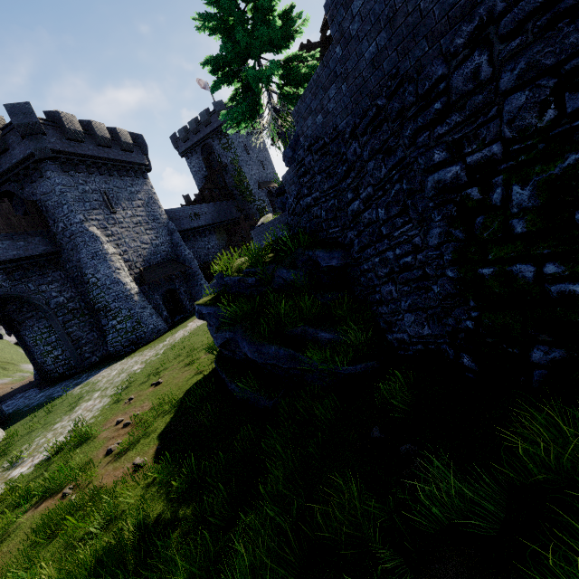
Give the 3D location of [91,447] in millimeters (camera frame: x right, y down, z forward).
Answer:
(-6396, 5108, 9367)

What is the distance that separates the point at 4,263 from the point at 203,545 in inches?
855

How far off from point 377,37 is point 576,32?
2971 mm

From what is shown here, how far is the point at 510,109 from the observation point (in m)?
3.12

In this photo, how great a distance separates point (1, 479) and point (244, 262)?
10744mm

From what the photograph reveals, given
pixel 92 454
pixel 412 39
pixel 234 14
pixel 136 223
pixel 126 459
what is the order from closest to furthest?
pixel 412 39 → pixel 126 459 → pixel 92 454 → pixel 234 14 → pixel 136 223

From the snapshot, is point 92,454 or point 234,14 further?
point 234,14

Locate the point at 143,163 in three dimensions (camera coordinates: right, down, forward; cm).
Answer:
(-1373, -1186, 2720)

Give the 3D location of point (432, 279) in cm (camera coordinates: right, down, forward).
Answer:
(238, -17, 480)

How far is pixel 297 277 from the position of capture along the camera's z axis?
25.6 feet

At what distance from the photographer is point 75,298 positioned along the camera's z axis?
21.6m

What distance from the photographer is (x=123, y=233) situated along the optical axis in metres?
23.3

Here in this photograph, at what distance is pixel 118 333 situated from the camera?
20.8 m

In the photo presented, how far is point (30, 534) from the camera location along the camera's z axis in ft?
21.0

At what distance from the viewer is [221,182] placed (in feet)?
149

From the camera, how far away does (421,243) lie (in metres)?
4.89

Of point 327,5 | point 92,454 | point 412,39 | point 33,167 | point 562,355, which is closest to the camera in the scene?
point 562,355

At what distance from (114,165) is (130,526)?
26491 millimetres

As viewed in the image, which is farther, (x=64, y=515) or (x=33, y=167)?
(x=33, y=167)

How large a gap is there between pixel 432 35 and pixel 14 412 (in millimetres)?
24465

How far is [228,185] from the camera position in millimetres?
45188

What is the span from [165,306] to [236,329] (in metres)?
19.7

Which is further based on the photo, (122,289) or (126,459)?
(122,289)
